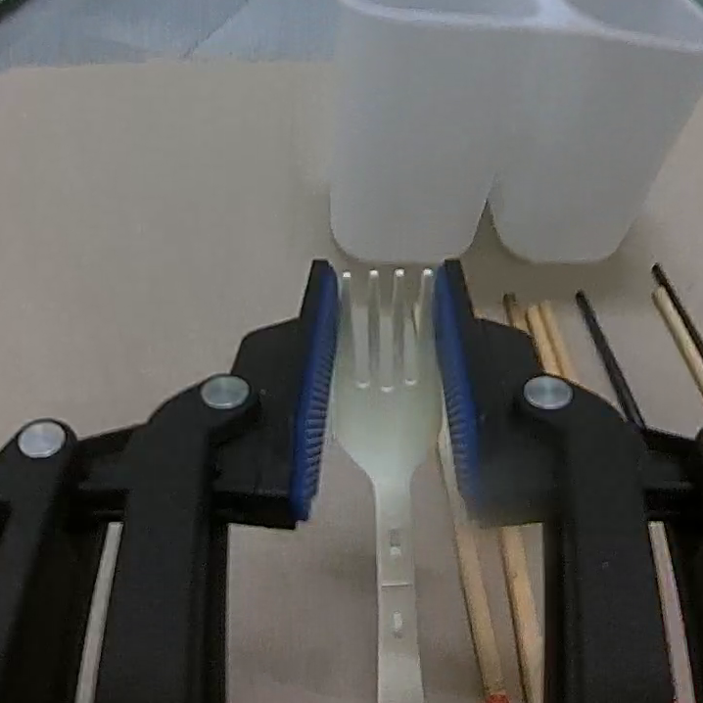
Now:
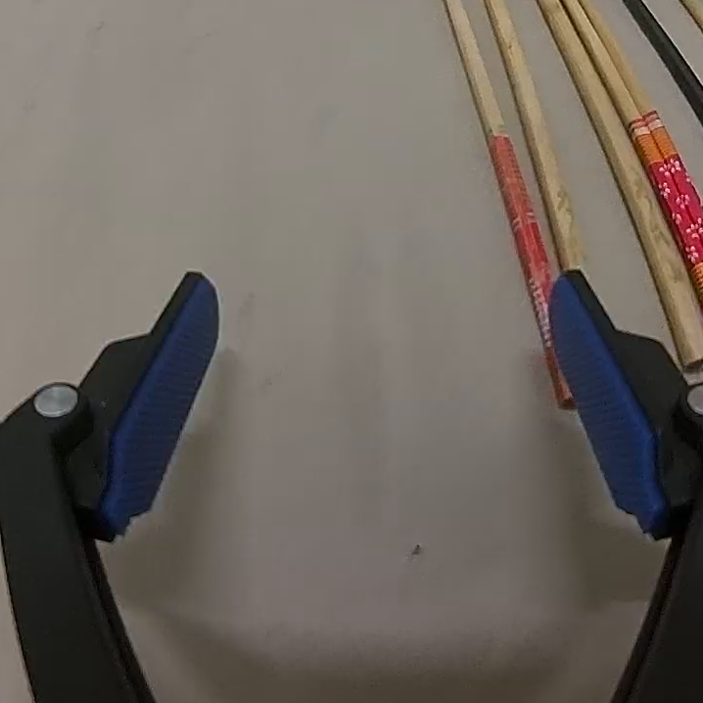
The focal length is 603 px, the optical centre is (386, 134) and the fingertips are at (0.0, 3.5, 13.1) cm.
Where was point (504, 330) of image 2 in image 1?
out of view
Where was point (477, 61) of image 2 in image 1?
[480, 597]
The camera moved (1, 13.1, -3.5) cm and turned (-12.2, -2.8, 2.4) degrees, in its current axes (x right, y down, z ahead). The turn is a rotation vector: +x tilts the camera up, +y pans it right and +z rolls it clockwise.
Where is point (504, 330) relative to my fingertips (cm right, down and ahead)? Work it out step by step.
Match in image 1: out of view, so can't triangulate
Depth by eye: about 13.9 cm
Right of the camera: about 2.9 cm
Down from the camera: about 4.8 cm
From the fingertips = (right, down, depth) - fingertips = (2.9, 4.8, 13.9) - (0.0, 3.5, 13.1) = (2.9, 1.3, 0.8) cm
Between the fingers? maybe
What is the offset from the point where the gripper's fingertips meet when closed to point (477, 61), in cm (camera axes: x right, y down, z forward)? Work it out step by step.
Match in image 1: (480, 597)
Lens distortion: too large to triangulate
Depth by eye: about 20.1 cm
Right of the camera = (x - centre x) * depth / focal length = (477 - 386) * 20.1 / 603 = 3.0 cm
Down from the camera = (y - centre y) * depth / focal length = (61 - 134) * 20.1 / 603 = -2.4 cm
From the fingertips = (right, down, depth) - fingertips = (3.0, -2.4, 20.1) - (0.0, 3.5, 13.1) = (3.0, -5.9, 7.0) cm
Between the fingers? no
